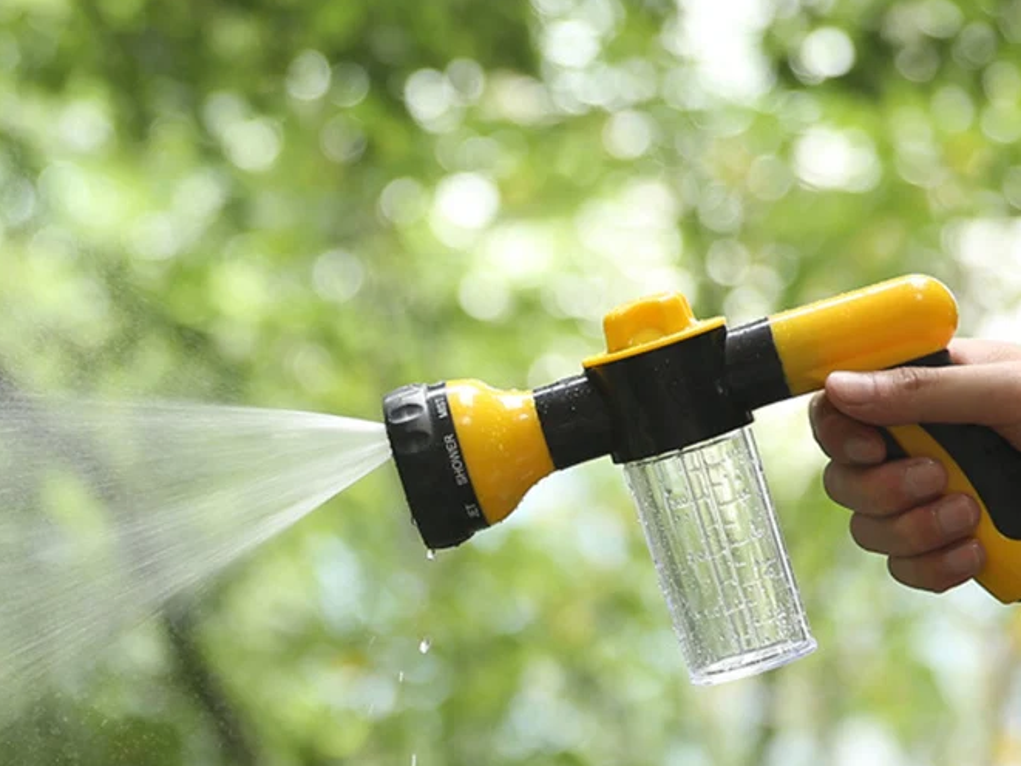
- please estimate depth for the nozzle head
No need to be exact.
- 77 centimetres.
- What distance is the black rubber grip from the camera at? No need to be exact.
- 80 centimetres.
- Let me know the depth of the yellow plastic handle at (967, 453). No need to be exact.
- 80 centimetres.
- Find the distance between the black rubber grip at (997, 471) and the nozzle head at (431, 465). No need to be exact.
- 19 centimetres.
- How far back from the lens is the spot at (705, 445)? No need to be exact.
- 79 centimetres.
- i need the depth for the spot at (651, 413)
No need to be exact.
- 78 centimetres.
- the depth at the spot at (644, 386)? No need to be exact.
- 78 centimetres.
